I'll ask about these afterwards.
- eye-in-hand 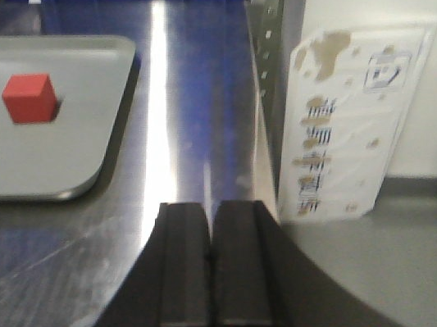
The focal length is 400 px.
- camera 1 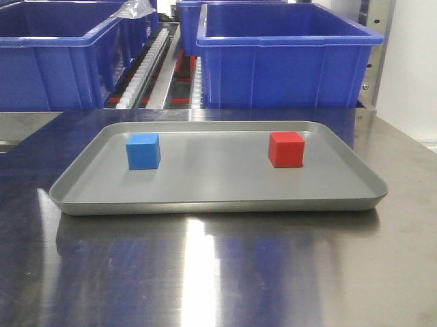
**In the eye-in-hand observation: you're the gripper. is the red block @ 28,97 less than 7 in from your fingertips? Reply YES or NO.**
NO

